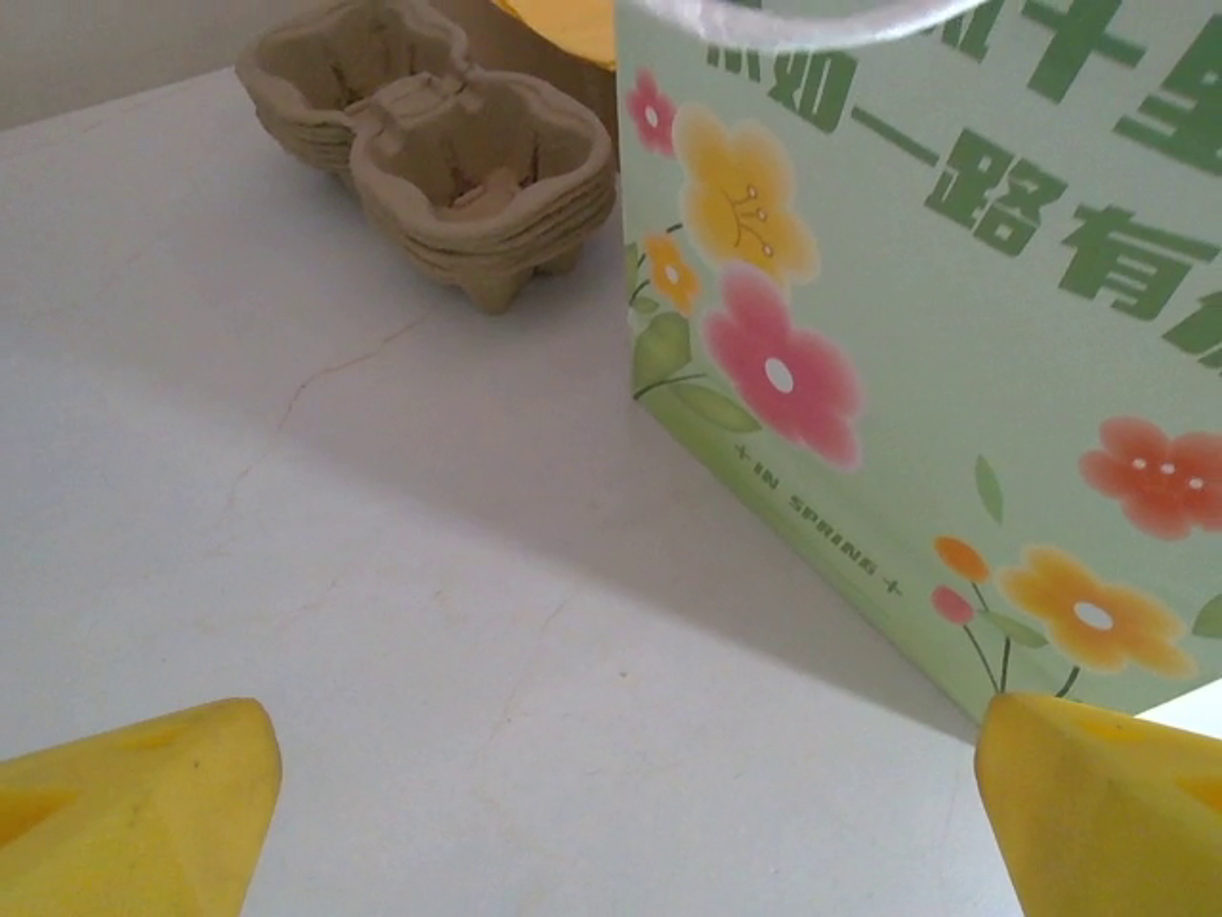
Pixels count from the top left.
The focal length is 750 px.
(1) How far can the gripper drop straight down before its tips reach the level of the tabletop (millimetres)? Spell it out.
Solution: One hundred seventy-five millimetres
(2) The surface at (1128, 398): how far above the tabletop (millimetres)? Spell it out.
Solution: One hundred fifty-nine millimetres
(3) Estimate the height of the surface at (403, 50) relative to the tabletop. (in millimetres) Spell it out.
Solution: Fifty-four millimetres
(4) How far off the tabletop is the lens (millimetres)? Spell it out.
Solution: Two hundred seventy-three millimetres
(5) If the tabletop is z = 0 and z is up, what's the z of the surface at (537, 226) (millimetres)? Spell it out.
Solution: Sixty millimetres
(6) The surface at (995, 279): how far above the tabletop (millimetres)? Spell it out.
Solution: One hundred sixty-seven millimetres
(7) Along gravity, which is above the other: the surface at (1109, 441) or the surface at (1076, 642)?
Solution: The surface at (1109, 441)
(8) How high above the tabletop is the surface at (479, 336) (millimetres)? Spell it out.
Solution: Zero millimetres
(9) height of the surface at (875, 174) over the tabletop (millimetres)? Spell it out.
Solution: One hundred seventy-three millimetres
